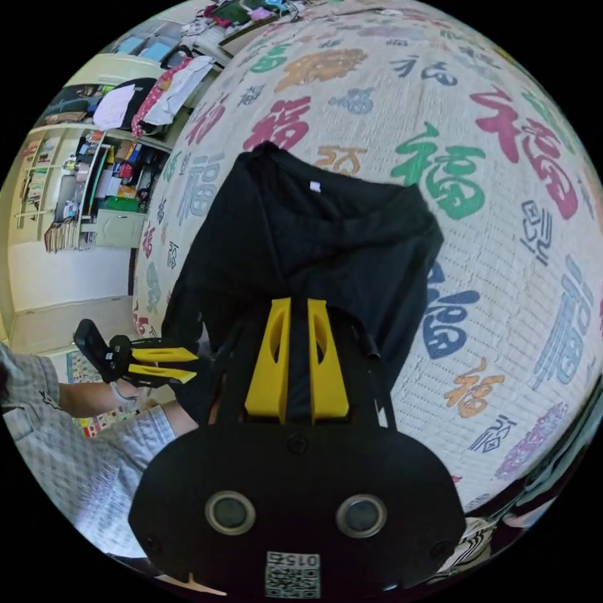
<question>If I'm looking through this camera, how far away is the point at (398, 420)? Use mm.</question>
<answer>Roughly 157 mm</answer>
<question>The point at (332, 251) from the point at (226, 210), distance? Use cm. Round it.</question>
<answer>Roughly 18 cm</answer>
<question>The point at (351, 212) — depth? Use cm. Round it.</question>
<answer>Roughly 16 cm</answer>
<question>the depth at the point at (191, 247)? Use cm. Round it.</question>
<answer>Roughly 29 cm</answer>
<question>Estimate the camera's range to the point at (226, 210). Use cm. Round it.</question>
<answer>Roughly 24 cm</answer>
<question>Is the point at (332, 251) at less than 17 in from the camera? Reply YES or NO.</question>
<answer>YES</answer>
